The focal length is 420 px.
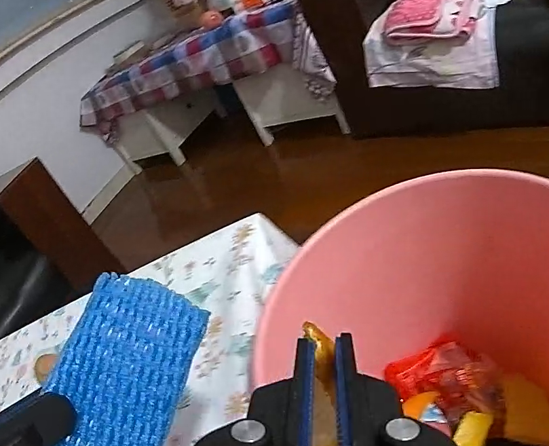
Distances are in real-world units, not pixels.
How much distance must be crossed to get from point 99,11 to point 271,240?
7.130 ft

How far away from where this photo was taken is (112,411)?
0.142m

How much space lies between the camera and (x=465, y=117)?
3.724 ft

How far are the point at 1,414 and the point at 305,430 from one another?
127mm

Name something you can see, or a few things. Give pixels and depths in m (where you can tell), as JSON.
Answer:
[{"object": "sleeve", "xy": [126, 372], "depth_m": 0.151}, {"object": "yellow-orange peel", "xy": [317, 333]}, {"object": "red wrapper", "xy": [446, 377], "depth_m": 0.323}, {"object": "bin", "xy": [523, 229], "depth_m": 0.253}]

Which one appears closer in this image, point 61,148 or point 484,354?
point 484,354

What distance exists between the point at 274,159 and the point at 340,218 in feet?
4.434

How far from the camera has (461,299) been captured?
1.072ft

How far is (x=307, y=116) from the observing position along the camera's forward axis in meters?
1.539

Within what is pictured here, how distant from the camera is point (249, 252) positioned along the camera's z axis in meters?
0.357

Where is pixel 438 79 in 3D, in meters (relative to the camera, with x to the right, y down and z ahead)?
(0.437, -0.400, 1.034)

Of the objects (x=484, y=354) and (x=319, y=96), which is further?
(x=319, y=96)

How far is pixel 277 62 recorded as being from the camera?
1369 millimetres

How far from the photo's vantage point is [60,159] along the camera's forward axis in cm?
187.0

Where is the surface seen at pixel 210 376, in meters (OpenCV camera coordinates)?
(-0.048, 0.109, 0.283)

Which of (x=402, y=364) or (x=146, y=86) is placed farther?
(x=146, y=86)

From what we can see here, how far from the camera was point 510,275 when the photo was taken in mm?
283

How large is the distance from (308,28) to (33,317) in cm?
116.2
